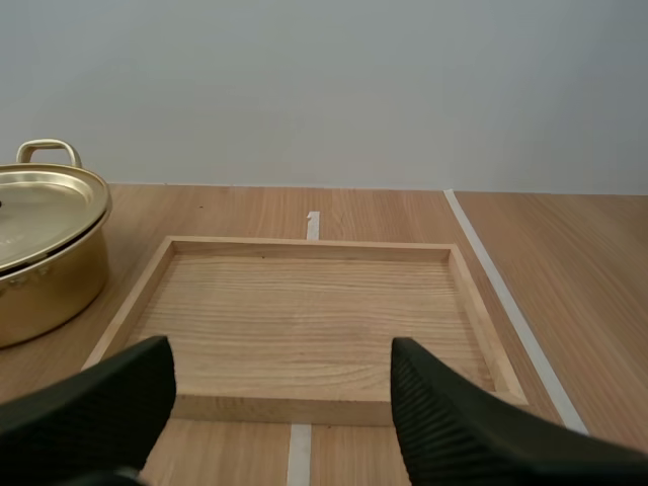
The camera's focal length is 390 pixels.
Prompt: What is the distance between the tray seen at column 305, row 246 and the point at column 586, row 244, measured point to point? Reply in plain English.
Response: I get 28.4 cm.

Prompt: Please report the distance between the lens and the point at column 210, row 119. Reply in plain English.
Response: 43.7 cm, roughly.

Prompt: Estimate how far from the lens the point at column 70, row 123 is. Reply in plain English.
Response: Around 44.0 cm.

Prompt: does the tray seen at column 305, row 246 exceed 20 cm in distance from the camera
(yes/no)
Response: yes

Prompt: In this image, which is closer: the point at column 586, row 244 or the pot seen at column 41, row 274? Reply in plain English.
Response: Should be the pot seen at column 41, row 274.

Prompt: At what distance from the camera does the point at column 602, row 127 appear? Reply in plain English.
Response: The point at column 602, row 127 sits about 43.6 cm away.

Prompt: Depth estimate for the point at column 210, row 199, please. Reply in plain English.
Response: It's roughly 45.4 cm from the lens.

